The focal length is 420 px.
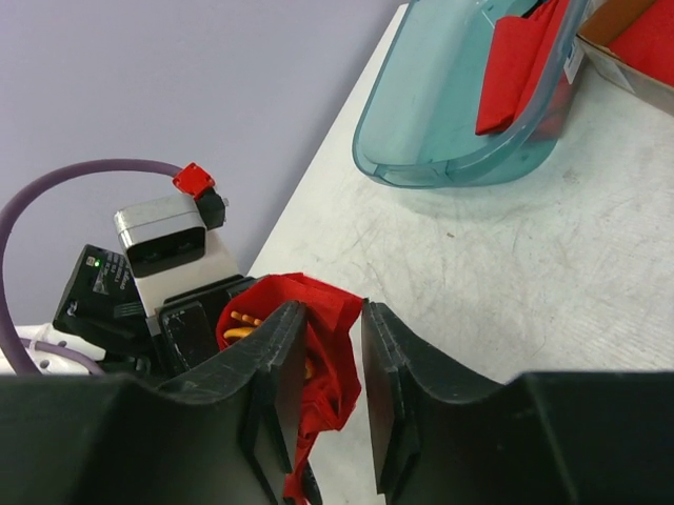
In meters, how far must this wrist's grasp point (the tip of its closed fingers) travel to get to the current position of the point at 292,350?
0.05

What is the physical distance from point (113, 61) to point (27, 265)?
346 millimetres

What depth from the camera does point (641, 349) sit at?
286 mm

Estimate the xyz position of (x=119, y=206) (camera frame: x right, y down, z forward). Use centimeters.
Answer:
(-35.7, -7.4, 68.3)

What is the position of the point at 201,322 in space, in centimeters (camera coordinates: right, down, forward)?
(-7.3, 3.9, 22.6)

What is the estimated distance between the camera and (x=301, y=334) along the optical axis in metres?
0.13

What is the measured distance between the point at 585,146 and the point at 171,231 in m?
0.37

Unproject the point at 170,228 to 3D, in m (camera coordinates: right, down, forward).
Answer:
(-0.085, -0.012, 0.213)

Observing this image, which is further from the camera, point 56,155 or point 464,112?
point 56,155

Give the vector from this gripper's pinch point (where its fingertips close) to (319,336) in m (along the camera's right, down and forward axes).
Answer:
(-0.003, 0.012, 0.002)

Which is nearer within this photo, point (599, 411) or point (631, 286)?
point (599, 411)

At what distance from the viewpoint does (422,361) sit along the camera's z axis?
87 millimetres

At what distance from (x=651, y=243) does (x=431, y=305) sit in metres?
0.20

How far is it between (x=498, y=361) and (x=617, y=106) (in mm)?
253

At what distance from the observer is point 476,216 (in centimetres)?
44.0

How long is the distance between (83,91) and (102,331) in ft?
1.56

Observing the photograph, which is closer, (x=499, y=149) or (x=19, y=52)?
(x=499, y=149)

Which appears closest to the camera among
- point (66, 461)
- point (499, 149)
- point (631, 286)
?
point (66, 461)

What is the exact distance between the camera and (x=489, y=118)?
0.45m

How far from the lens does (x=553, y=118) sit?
0.38m

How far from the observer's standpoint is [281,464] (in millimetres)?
89

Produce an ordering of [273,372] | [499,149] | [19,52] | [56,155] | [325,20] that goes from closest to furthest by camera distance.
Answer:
[273,372] < [499,149] < [19,52] < [56,155] < [325,20]

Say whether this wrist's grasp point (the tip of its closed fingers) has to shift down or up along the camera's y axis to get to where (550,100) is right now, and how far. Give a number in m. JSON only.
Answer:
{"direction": "up", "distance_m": 0.142}

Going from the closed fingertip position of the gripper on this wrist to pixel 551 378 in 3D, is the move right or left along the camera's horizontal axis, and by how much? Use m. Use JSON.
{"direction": "right", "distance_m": 0.021}

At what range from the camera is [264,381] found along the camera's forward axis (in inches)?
2.99

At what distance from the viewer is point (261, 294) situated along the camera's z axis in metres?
0.17

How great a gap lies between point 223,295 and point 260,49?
1.935 ft
